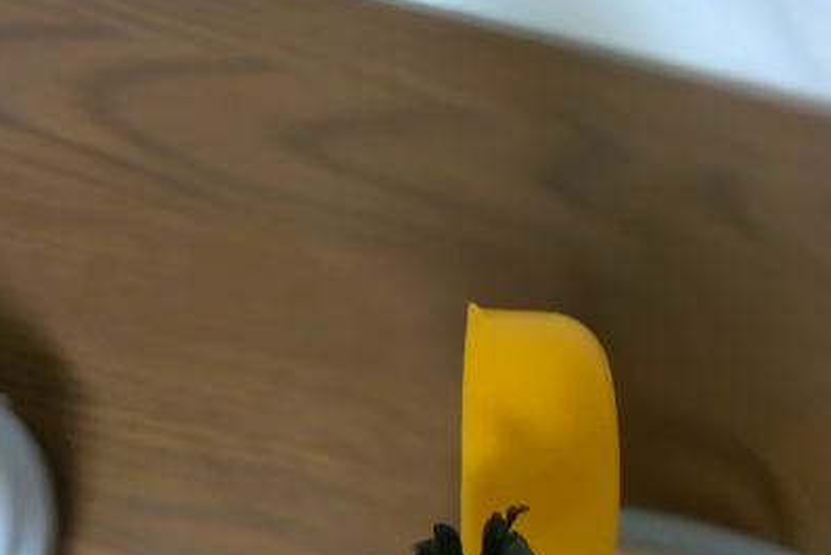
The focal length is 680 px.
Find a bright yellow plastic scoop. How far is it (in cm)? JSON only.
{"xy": [538, 398], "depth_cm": 12.8}
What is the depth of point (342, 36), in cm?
37.6
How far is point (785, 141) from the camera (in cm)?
39.6
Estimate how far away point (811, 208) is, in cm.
38.3
